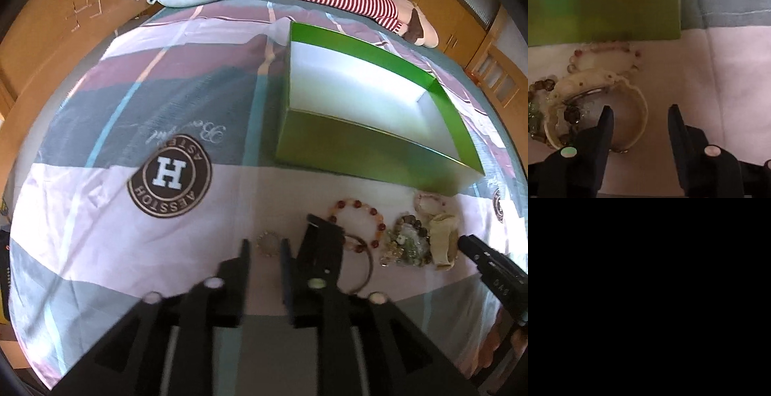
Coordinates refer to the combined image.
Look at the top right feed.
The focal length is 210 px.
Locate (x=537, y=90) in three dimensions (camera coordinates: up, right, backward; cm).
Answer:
(0.4, -10.1, -17.4)

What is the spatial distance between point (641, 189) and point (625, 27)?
12.1cm

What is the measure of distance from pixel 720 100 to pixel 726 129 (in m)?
0.022

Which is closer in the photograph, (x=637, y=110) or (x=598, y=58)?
(x=637, y=110)

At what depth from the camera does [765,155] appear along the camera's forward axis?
0.137 m

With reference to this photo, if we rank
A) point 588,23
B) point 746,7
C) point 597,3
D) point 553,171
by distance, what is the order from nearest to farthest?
point 553,171 < point 597,3 < point 588,23 < point 746,7

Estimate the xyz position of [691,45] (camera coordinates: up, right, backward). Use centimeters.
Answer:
(4.4, 3.5, -17.0)

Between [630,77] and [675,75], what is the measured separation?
3.5 cm

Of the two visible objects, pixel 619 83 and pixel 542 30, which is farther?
pixel 542 30

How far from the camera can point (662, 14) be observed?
5.61 inches

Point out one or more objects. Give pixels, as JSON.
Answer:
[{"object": "cream bangle", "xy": [634, 105]}, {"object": "pale pink bead bracelet", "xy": [607, 57]}]

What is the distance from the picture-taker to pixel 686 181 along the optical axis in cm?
7.6

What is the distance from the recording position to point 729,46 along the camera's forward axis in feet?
0.544

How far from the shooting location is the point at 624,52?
0.576ft

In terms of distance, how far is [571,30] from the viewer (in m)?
0.164

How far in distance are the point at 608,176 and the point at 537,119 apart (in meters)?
0.072

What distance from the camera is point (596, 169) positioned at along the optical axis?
0.259ft

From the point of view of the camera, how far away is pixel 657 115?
0.515 ft
